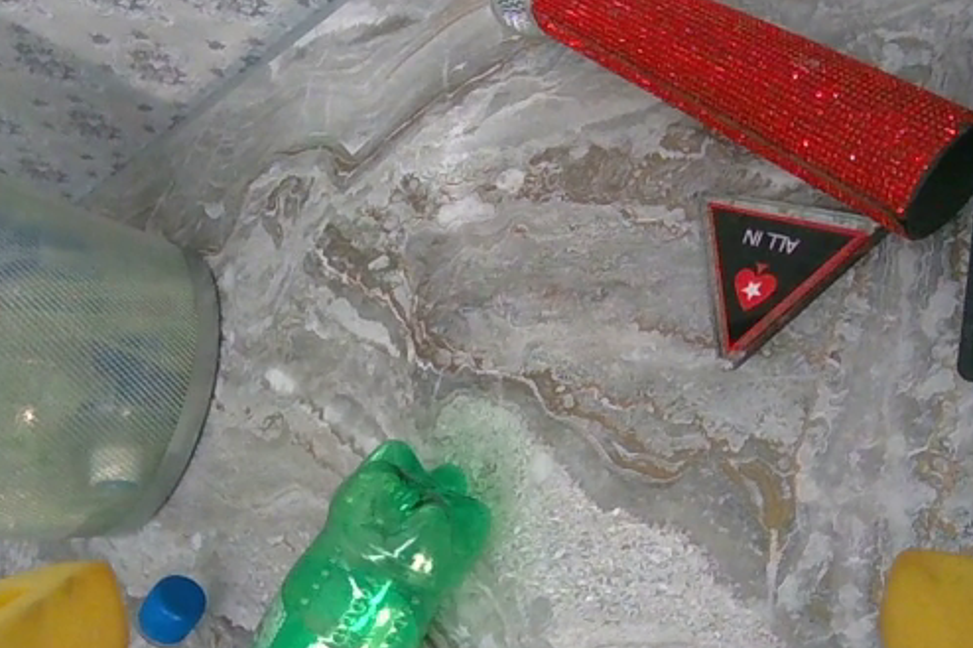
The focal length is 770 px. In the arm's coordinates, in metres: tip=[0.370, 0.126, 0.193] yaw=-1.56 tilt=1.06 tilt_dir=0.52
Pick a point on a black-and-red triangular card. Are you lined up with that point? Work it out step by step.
Black-and-red triangular card: pixel (777, 253)
Where the gripper would land if lowered straight down: (915, 615)
Gap right in the image: about -0.016 m
Gap up in the image: about 0.115 m
Image right, in the arm's axes = (cos(yaw), sin(yaw)) = (cos(-1.56), sin(-1.56)) = (0.011, -1.000)
Image up, in the arm's axes = (-sin(yaw), cos(yaw)) = (1.000, 0.011)
Move = gap right * image right + gap up * image up = -0.016 * (0.011, -1.000) + 0.115 * (1.000, 0.011) = (0.115, 0.017) m
Goal = tip + move = (0.370, 0.126) + (0.115, 0.017) = (0.485, 0.143) m
Distance to move = sqrt(0.115^2 + 0.017^2) = 0.116 m
Lined up (within 0.02 m)? 0.116 >= 0.02, so no
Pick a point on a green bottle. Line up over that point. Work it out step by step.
Green bottle: pixel (400, 540)
Where the gripper would land if lowered straight down: (915, 615)
Gap right in the image: about -0.156 m
Gap up in the image: about 0.032 m
Image right, in the arm's axes = (cos(yaw), sin(yaw)) = (cos(-1.56), sin(-1.56)) = (0.011, -1.000)
Image up, in the arm's axes = (-sin(yaw), cos(yaw)) = (1.000, 0.011)
Move = gap right * image right + gap up * image up = -0.156 * (0.011, -1.000) + 0.032 * (1.000, 0.011) = (0.030, 0.156) m
Goal = tip + move = (0.370, 0.126) + (0.030, 0.156) = (0.400, 0.282) m
Distance to move = sqrt(0.030^2 + 0.156^2) = 0.159 m
Lined up to begin with (within 0.02 m)? 0.159 >= 0.02, so no
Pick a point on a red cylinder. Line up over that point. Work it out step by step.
Red cylinder: pixel (863, 134)
Where the gripper would land if lowered straight down: (915, 615)
Gap right in the image: about 0.025 m (measured in the arm's xy plane; from this camera angle, the point appears left of the landing spot)
Gap up in the image: about 0.127 m
Image right, in the arm's axes = (cos(yaw), sin(yaw)) = (cos(-1.56), sin(-1.56)) = (0.011, -1.000)
Image up, in the arm's axes = (-sin(yaw), cos(yaw)) = (1.000, 0.011)
Move = gap right * image right + gap up * image up = 0.025 * (0.011, -1.000) + 0.127 * (1.000, 0.011) = (0.127, -0.024) m
Goal = tip + move = (0.370, 0.126) + (0.127, -0.024) = (0.497, 0.102) m
Distance to move = sqrt(0.127^2 + (-0.024)^2) = 0.129 m
Lined up to begin with (within 0.02 m)? 0.129 >= 0.02, so no
